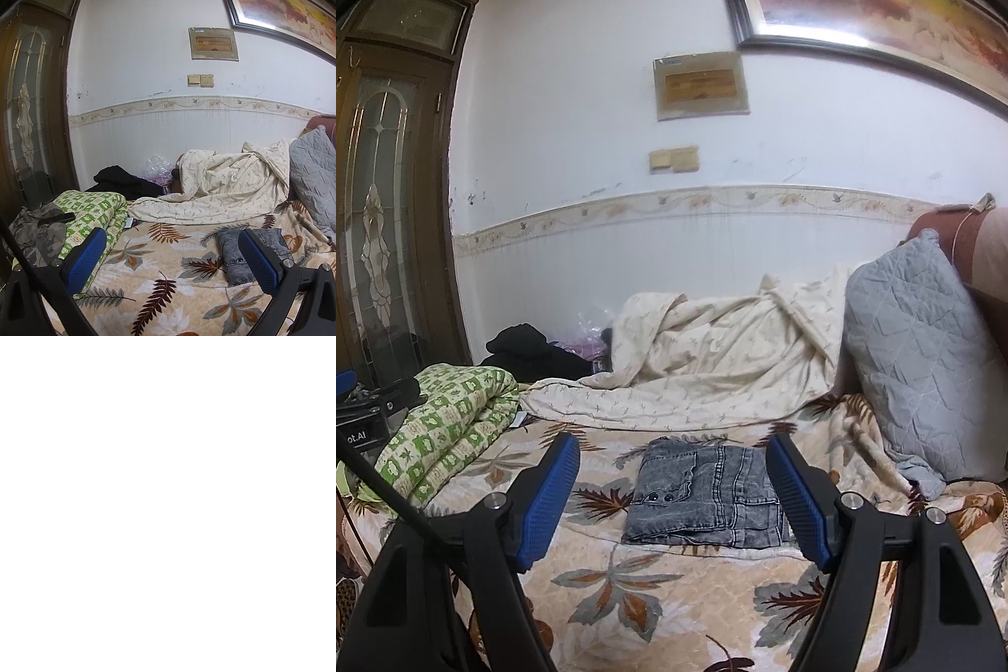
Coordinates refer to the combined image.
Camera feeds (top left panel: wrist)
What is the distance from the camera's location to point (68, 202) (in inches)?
21.31

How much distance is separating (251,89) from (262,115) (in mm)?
194

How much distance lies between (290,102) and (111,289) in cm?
143.1

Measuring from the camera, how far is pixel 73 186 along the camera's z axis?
1.175 m

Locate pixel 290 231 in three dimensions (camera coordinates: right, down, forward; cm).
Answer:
(52.3, 25.6, 48.7)

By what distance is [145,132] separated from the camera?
3.583 ft

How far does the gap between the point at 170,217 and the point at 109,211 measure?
0.270m

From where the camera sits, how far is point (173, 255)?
1.547 feet

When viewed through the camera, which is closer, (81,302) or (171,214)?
(81,302)

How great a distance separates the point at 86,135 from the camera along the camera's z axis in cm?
118.1

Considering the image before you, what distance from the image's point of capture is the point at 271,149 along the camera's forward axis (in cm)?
77.2

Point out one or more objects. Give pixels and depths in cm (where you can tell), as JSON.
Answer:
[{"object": "framed painting", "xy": [305, 33]}, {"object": "dark remote", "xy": [57, 219]}, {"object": "folded green-and-white blanket", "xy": [91, 211], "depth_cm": 47.2}]

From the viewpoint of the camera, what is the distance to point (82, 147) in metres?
1.219

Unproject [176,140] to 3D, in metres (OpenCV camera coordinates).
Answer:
(0.058, -0.188, 1.071)

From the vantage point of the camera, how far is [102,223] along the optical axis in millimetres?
475

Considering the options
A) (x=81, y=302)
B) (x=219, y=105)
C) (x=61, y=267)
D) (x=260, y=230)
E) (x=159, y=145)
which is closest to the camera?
(x=61, y=267)

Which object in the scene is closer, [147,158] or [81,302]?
[81,302]

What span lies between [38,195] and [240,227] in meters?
1.217
